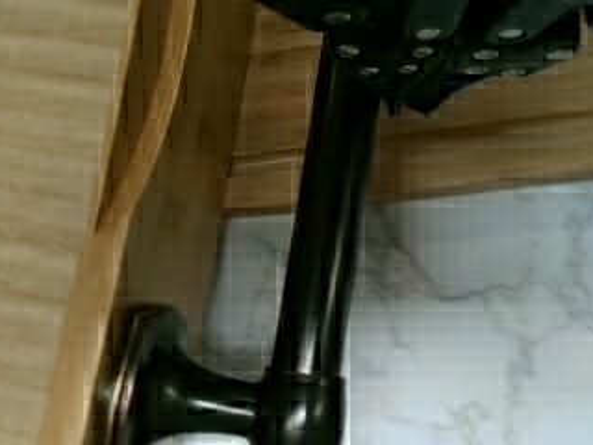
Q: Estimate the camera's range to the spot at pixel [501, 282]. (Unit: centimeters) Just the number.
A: 23.6
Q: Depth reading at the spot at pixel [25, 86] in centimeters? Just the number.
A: 25.1
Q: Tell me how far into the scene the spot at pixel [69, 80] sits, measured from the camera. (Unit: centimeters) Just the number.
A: 24.9
